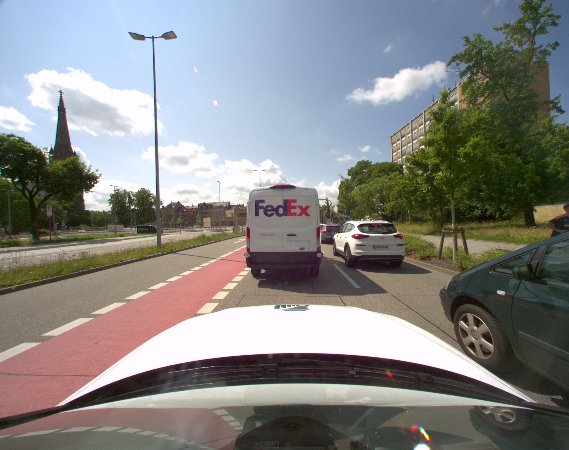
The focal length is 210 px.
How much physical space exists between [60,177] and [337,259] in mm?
31756

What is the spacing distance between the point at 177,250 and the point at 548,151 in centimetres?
2256

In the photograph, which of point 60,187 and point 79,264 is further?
point 60,187

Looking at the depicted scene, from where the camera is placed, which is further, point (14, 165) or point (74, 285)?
point (14, 165)

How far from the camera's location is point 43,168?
23.0 m

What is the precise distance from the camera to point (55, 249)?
1723 centimetres

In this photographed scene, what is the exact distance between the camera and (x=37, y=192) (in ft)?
75.6

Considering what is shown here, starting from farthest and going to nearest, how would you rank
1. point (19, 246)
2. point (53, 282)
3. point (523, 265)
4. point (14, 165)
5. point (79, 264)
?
point (14, 165), point (19, 246), point (79, 264), point (53, 282), point (523, 265)

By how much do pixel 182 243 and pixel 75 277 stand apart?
770 centimetres

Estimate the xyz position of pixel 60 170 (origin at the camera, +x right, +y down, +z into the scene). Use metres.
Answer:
(-25.45, -5.84, 23.81)

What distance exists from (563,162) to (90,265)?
23.1 metres

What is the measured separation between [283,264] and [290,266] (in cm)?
19

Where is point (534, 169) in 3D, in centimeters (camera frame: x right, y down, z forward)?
(1605, -348, 1387)

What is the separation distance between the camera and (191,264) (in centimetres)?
817

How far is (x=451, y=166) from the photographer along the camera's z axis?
290 inches

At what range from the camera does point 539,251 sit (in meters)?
1.82

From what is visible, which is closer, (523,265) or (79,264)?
(523,265)

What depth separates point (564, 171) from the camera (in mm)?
11758

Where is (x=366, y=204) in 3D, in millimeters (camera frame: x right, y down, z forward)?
(11386, -2738, 31214)

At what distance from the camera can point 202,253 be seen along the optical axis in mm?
11081

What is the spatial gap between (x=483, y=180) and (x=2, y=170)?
139 ft

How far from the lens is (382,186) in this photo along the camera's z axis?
30958mm

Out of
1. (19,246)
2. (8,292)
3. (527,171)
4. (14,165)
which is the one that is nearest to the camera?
(8,292)
